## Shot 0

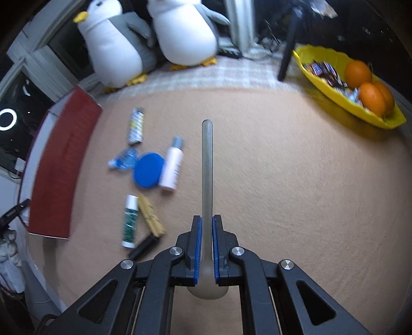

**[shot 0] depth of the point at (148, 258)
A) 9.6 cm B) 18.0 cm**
B) 18.0 cm

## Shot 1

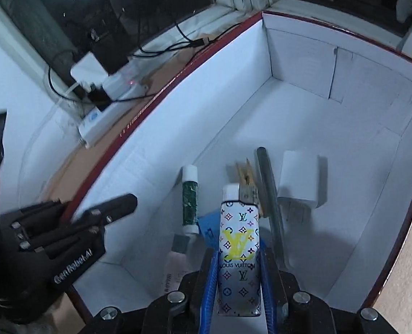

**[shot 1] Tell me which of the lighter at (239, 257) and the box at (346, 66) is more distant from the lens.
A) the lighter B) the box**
B) the box

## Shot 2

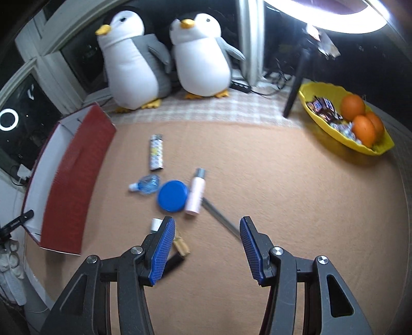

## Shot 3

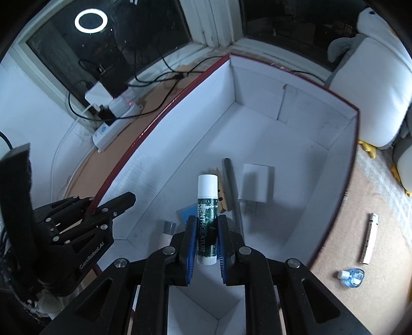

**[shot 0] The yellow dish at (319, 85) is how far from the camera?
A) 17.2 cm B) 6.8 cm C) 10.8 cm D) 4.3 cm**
A) 17.2 cm

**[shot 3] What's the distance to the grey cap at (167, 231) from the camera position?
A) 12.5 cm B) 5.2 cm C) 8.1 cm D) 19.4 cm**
D) 19.4 cm

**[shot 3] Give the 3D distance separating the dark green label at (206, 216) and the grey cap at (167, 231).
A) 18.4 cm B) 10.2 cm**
B) 10.2 cm

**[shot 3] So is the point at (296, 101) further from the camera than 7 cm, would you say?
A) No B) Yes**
B) Yes

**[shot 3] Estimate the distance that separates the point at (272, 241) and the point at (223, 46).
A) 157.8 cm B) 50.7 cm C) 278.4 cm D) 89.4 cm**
B) 50.7 cm

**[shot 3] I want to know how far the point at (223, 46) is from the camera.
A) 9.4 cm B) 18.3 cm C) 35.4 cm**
C) 35.4 cm

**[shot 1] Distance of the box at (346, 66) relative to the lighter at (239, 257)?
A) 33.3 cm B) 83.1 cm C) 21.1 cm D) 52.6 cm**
C) 21.1 cm

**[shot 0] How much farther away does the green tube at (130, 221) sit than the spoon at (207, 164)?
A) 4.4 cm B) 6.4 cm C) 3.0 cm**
B) 6.4 cm

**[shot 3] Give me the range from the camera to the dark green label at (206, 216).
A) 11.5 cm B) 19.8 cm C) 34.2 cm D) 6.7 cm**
A) 11.5 cm

